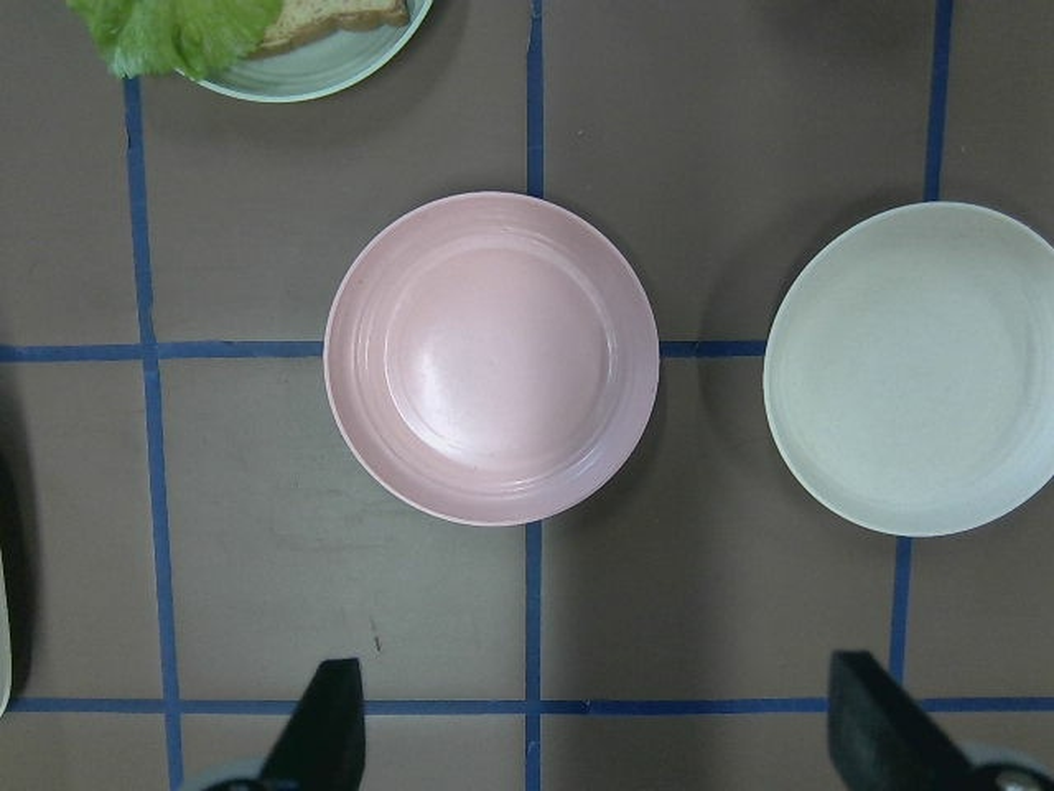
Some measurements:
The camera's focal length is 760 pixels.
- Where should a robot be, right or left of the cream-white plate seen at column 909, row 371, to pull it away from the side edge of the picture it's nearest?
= left
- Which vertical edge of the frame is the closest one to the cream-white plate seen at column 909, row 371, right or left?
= right
